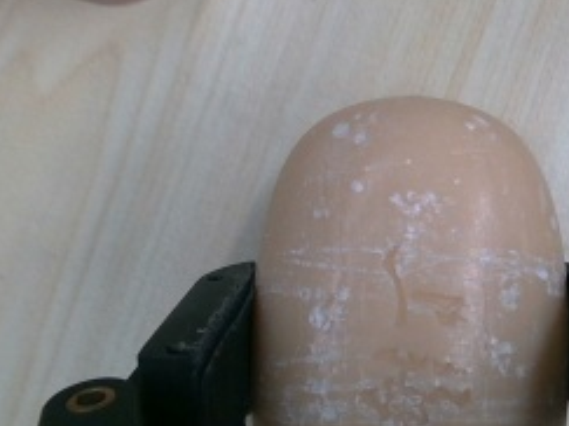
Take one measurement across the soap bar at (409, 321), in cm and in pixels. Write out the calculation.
Actual span ≈ 5.1 cm
Edges: (256, 321), (565, 321)
Span in pixels = 565 - 256 = 309 px
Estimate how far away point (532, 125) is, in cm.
12.7
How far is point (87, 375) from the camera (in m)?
0.12
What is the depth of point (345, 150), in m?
0.08
